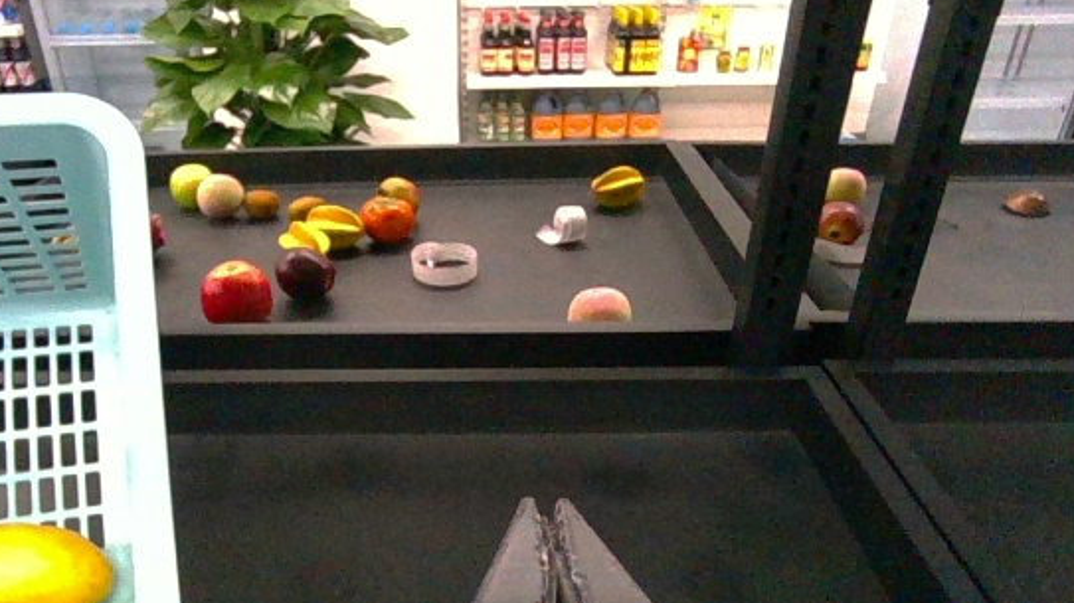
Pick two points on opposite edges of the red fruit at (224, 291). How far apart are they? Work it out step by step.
Actual span ≈ 8.8 cm
Opposite edges: (200, 293), (269, 290)
Span in the image = √((269 - 200)² + (293 - 290)²) = 69 px
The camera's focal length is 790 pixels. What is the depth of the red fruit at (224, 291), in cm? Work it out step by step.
Distance from the camera = focal length · actual span / span in the image = 790 · 8.8 / 69 = 100.8 cm
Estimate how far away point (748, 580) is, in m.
0.669
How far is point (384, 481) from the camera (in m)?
0.788
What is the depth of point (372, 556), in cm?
70.4
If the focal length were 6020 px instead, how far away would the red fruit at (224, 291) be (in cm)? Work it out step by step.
Distance from the camera = focal length · actual span / span in the image = 6020 · 8.8 / 69 = 767.8 cm
